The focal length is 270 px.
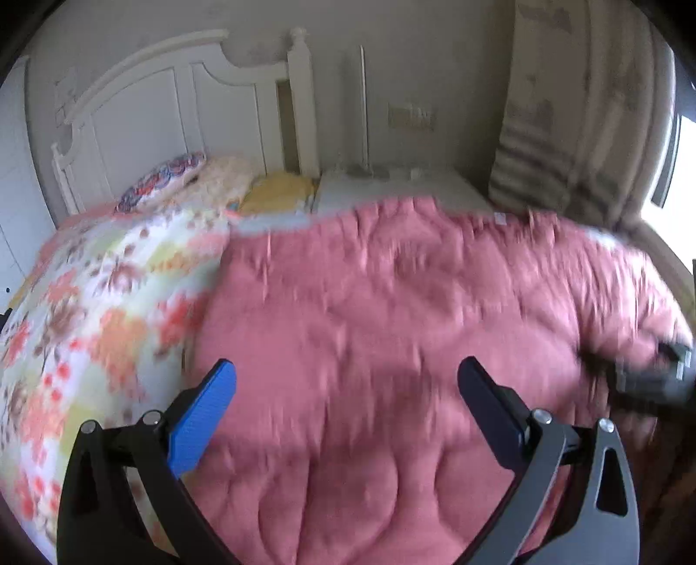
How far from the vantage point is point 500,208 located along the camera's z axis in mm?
733

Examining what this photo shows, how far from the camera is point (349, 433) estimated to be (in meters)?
0.133

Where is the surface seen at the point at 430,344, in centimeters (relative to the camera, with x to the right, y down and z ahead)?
(5.7, 3.9, 17.1)

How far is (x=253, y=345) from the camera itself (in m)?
0.164

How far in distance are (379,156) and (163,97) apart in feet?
3.003

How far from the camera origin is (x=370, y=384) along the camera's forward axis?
0.154 meters

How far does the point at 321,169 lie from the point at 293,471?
3.293ft

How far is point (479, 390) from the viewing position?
0.088 m

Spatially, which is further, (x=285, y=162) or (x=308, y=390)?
(x=285, y=162)

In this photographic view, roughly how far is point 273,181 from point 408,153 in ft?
1.688

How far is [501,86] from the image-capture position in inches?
26.79

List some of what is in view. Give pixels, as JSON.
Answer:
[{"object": "floral-sheeted bed", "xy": [87, 304]}]

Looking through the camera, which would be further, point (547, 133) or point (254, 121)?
point (254, 121)

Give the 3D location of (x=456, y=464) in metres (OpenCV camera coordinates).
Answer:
(0.060, 0.097, 0.114)

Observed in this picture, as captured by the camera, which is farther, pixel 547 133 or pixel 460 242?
pixel 547 133

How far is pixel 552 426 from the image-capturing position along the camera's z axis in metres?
0.055

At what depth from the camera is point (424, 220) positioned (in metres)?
0.304

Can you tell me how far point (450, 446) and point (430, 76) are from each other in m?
1.048
